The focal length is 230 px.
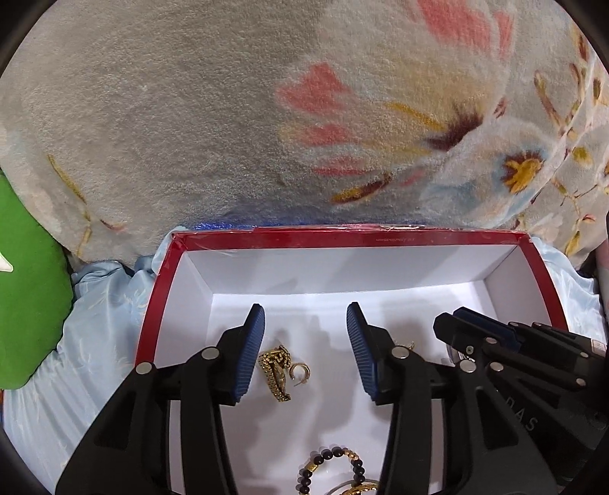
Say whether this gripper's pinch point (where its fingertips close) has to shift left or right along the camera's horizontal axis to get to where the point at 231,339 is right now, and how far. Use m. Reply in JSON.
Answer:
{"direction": "left", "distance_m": 0.029}

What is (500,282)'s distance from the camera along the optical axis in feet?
0.634

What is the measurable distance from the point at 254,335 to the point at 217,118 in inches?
5.36

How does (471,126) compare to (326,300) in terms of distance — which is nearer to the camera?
(471,126)

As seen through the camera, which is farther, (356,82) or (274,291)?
(274,291)

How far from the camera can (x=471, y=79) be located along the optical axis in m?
0.100

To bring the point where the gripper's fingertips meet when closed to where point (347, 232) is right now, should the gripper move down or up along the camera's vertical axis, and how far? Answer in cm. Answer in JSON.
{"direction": "up", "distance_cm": 4.5}

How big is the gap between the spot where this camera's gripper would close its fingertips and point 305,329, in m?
0.080

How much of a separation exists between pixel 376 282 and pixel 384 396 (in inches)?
5.91

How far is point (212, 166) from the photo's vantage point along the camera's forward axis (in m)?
0.169

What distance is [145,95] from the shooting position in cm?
10.5

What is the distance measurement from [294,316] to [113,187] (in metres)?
0.209

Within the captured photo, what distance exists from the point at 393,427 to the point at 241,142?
17.9cm

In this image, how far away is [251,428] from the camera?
5.64 inches

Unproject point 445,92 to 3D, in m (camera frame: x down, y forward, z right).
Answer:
(-0.108, 0.114, 0.099)

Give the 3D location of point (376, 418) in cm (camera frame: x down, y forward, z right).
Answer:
(14.0, 14.8, 5.9)

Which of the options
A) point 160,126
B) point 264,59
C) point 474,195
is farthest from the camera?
point 474,195

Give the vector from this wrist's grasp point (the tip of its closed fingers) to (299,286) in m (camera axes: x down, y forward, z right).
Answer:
(0.000, 0.076, -0.004)

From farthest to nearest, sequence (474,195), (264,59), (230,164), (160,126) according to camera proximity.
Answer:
(474,195) → (230,164) → (160,126) → (264,59)

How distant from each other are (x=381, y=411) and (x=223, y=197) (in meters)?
0.232

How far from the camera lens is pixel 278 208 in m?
0.217

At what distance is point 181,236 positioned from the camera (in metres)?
0.157

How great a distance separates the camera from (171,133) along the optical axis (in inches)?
5.32

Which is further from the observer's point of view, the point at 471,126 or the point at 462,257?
the point at 462,257

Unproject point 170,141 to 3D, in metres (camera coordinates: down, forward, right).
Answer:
(-0.078, 0.141, -0.099)

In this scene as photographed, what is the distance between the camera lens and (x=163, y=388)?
0.062 meters

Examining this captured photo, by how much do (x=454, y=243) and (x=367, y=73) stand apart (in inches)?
5.69
